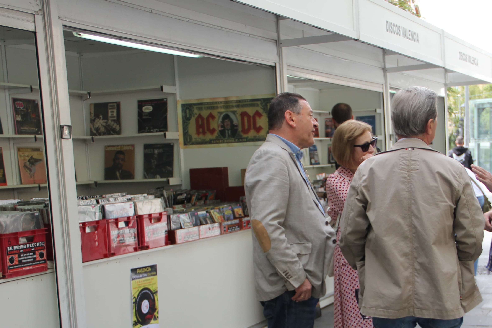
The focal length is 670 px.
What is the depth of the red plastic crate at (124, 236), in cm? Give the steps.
Edges: (120, 217), (123, 254)
Physical size ≈ 24.7 cm
Size in pixels = √((123 − 120)² + (254 − 217)²) = 37 px
Depth = focal length × physical size / size in pixels = 670 × 24.7 / 37 = 447.3 cm
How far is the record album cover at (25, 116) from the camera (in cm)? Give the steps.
Edges: (26, 98), (26, 134)
Physical size ≈ 28.8 cm
Size in pixels = 134 − 98 = 36 px
Depth = focal length × physical size / size in pixels = 670 × 28.8 / 36 = 536.0 cm
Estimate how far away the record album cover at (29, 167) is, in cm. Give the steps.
Edges: (31, 147), (31, 184)
Physical size ≈ 28.0 cm
Size in pixels = 184 − 147 = 37 px
Depth = focal length × physical size / size in pixels = 670 × 28.0 / 37 = 507.0 cm
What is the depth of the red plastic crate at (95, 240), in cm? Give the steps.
Edges: (94, 220), (94, 260)
Physical size ≈ 24.9 cm
Size in pixels = 260 − 220 = 40 px
Depth = focal length × physical size / size in pixels = 670 × 24.9 / 40 = 417.1 cm
